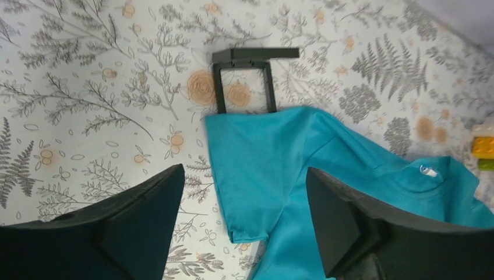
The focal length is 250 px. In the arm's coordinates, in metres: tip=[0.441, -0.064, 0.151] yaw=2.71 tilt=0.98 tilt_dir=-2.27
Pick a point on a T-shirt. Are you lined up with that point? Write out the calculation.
T-shirt: pixel (266, 147)
Where the gripper would land if it went straight down: (201, 165)
Gap right in the image: about 0.075 m
Gap up in the image: about 0.021 m
Image right, in the arm's axes = (cos(yaw), sin(yaw)) = (cos(2.71), sin(2.71)) = (-0.908, 0.418)
Image up, in the arm's axes = (-sin(yaw), cos(yaw)) = (-0.418, -0.908)
Move = gap right * image right + gap up * image up = 0.075 * (-0.908, 0.418) + 0.021 * (-0.418, -0.908) = (-0.077, 0.012) m
Goal = tip + move = (0.441, -0.064) + (-0.077, 0.012) = (0.364, -0.052) m
Length of the move = sqrt((-0.077)^2 + 0.012^2) = 0.078 m
Lined up (within 0.02 m)? 0.078 >= 0.02, so no
